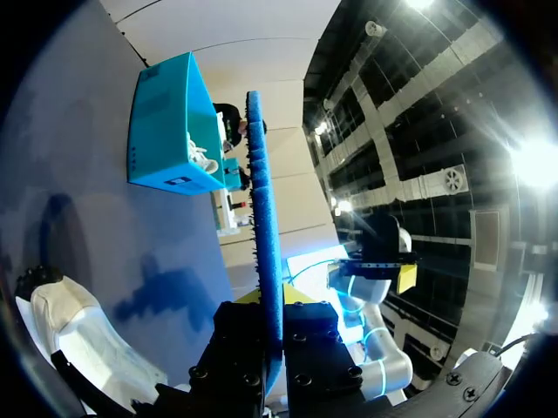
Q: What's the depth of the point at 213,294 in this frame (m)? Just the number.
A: 0.642
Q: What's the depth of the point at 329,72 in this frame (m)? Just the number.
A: 4.570
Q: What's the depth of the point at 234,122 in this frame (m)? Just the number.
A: 1.663
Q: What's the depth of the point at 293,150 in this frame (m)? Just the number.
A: 2.607
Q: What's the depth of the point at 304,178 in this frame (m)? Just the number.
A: 2.494
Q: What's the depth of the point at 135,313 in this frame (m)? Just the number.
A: 0.205
